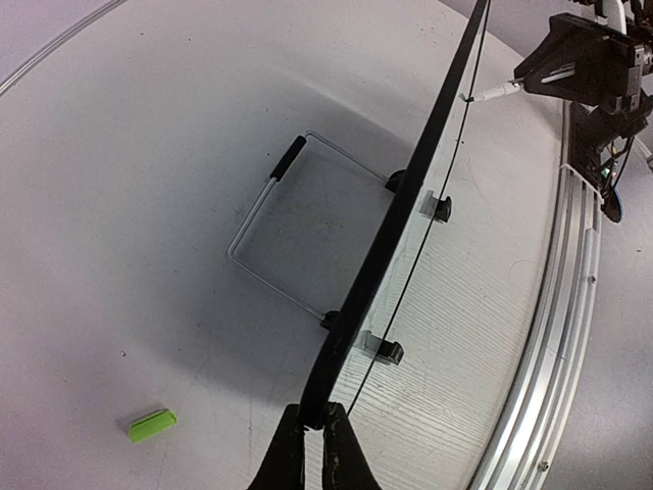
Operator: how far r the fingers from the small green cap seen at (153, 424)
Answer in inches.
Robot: about 8.1 in
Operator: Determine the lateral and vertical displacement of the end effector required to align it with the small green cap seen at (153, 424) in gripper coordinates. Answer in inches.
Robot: 5.1 in left, 5.6 in down
